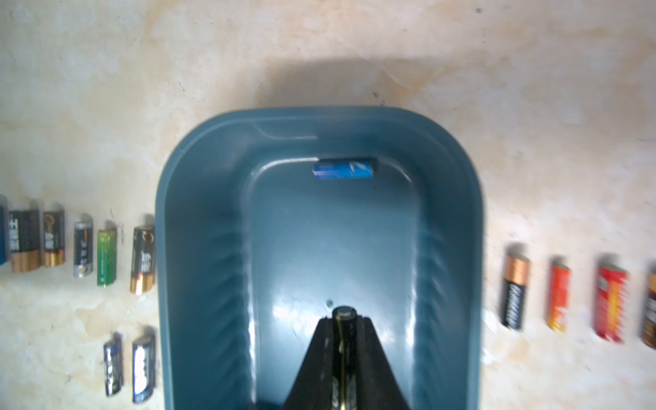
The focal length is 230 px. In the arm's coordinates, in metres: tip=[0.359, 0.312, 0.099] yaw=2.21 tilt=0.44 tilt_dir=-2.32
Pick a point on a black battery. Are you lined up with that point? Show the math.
Black battery: at (342, 343)
Spot straight below the gripper: (346, 334)
Offset right in the picture ≈ -0.001 m
Offset up in the picture ≈ 0.004 m
Picture right, in the arm's axes = (cos(yaw), sin(yaw)) = (cos(2.21), sin(2.21)) = (-0.597, 0.803)
Picture up, in the arm's axes = (-sin(yaw), cos(yaw)) = (-0.803, -0.597)
Move = offset right × picture right + offset up × picture up = -0.001 × (-0.597, 0.803) + 0.004 × (-0.803, -0.597) = (-0.003, -0.003) m
Target = tip + move = (0.359, 0.312) + (-0.003, -0.003) = (0.356, 0.309) m
Length of the move = √((-0.003)² + (-0.003)²) = 0.004 m
Lined up (within 0.02 m)? 0.004 < 0.02, so yes
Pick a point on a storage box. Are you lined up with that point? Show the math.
Storage box: at (199, 248)
Spot straight below the gripper: (346, 334)
Offset right in the picture ≈ -0.093 m
Offset up in the picture ≈ 0.022 m
Picture right, in the arm's axes = (cos(yaw), sin(yaw)) = (cos(2.21), sin(2.21)) = (-0.597, 0.803)
Picture up, in the arm's axes = (-sin(yaw), cos(yaw)) = (-0.803, -0.597)
Move = offset right × picture right + offset up × picture up = -0.093 × (-0.597, 0.803) + 0.022 × (-0.803, -0.597) = (0.038, -0.088) m
Target = tip + move = (0.359, 0.312) + (0.038, -0.088) = (0.397, 0.224) m
Length of the move = √(0.038² + (-0.088)²) = 0.096 m
Lined up (within 0.02 m)? 0.096 ≥ 0.02, so no
